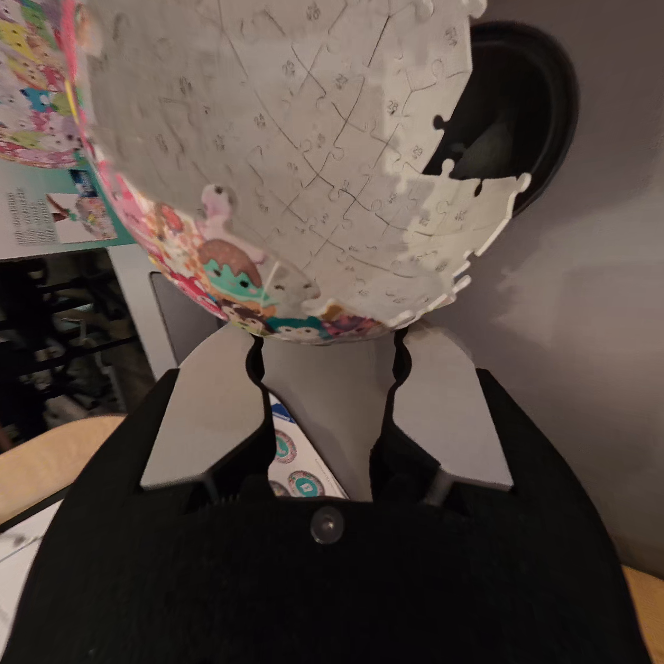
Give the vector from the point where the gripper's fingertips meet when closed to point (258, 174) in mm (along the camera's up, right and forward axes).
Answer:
(66, -34, -10)

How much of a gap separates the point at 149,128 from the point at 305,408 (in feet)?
0.78

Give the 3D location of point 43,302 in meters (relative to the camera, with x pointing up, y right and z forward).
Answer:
(0.120, -1.160, 1.121)

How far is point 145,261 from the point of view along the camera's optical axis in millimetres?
303

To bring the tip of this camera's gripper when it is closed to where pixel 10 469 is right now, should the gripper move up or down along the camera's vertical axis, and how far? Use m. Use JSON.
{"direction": "down", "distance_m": 0.084}

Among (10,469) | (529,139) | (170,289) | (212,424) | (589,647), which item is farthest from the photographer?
(170,289)

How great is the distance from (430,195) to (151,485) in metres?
0.15

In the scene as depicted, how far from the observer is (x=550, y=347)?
16.2cm

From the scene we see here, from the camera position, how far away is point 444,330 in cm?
18.6

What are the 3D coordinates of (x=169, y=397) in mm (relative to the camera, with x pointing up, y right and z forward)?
(-19, -46, 79)

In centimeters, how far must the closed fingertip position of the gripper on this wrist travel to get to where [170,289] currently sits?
23.9

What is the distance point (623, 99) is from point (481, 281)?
0.09m

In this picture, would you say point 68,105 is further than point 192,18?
Yes

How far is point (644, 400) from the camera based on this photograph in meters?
0.15

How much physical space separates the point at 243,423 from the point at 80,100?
0.237ft

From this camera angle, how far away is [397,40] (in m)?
0.11

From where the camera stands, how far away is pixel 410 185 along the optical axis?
141 millimetres

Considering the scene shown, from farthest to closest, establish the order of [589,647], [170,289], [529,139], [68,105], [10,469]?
[170,289], [68,105], [10,469], [529,139], [589,647]

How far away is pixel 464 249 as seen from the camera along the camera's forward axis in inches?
4.39

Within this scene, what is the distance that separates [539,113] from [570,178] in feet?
0.11

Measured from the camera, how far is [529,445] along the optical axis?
6.7 cm

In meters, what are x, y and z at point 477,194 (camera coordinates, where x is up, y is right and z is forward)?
(0.059, 0.062, 0.118)

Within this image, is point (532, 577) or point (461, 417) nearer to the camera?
point (532, 577)

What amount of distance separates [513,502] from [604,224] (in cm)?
14.8

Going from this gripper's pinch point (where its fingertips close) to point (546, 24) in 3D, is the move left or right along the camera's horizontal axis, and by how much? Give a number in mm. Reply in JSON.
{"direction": "right", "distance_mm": 92}

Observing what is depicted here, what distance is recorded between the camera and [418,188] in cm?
13.9

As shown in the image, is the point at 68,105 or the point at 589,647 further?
the point at 68,105
